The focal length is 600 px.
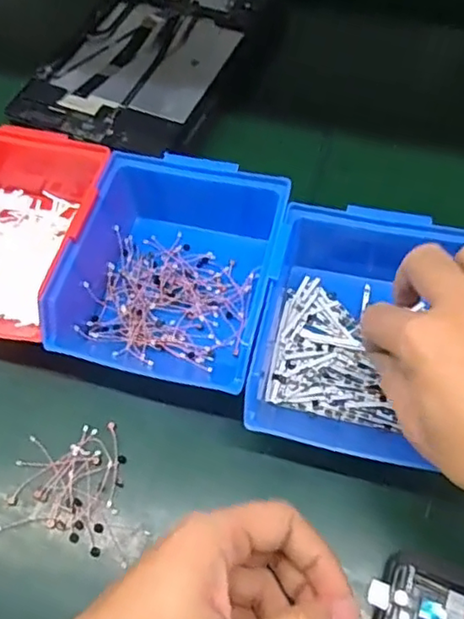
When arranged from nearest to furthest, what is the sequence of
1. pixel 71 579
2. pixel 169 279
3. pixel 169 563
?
pixel 169 563, pixel 71 579, pixel 169 279

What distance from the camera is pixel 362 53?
1.126m

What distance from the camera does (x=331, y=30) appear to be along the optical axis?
111.0 cm

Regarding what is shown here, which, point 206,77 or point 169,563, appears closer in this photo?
point 169,563

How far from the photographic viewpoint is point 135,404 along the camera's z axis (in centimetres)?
36.9

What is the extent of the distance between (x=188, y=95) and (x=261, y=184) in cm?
15.4

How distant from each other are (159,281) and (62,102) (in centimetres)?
19.3

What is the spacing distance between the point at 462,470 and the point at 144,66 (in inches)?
16.09

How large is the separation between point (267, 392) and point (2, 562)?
0.575ft

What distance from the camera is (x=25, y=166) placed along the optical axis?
463 mm

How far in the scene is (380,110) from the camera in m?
1.175

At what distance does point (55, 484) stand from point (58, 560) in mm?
40

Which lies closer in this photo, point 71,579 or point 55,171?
point 71,579

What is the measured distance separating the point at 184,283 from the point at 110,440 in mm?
112

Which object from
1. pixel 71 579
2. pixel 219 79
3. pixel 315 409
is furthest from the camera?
pixel 219 79

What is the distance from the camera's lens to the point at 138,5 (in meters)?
0.550

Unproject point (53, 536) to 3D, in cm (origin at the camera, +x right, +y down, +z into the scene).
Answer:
(-9.9, 12.5, 33.6)

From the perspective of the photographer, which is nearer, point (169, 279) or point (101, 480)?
point (101, 480)

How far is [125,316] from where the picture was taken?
39.2 cm

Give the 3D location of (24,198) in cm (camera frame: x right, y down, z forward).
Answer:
(-15.7, -8.4, 44.4)

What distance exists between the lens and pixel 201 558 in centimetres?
25.2

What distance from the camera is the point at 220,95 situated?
0.501 metres

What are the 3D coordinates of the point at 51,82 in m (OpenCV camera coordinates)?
(-0.152, -0.191, 0.490)
